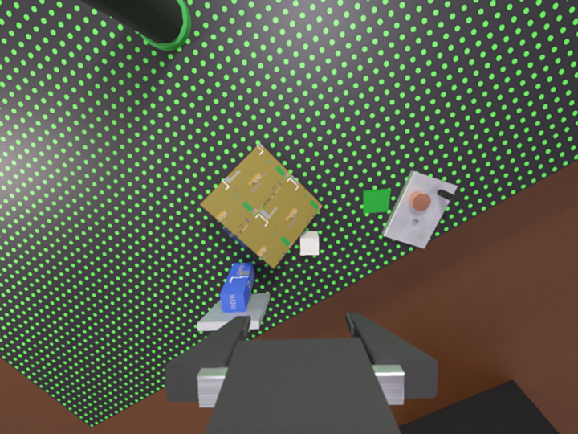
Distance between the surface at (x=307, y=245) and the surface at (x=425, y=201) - 0.242m
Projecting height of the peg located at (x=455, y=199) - 0.051m
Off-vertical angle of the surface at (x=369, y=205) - 73°
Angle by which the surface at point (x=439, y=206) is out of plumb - 90°
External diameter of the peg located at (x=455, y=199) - 0.013m
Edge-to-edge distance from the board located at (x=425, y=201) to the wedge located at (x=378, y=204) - 0.009m
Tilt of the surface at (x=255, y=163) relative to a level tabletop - 33°
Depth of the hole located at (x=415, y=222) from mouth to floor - 0.008m
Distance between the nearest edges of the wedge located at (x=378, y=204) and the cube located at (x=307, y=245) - 0.103m
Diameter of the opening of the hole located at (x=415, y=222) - 0.015m
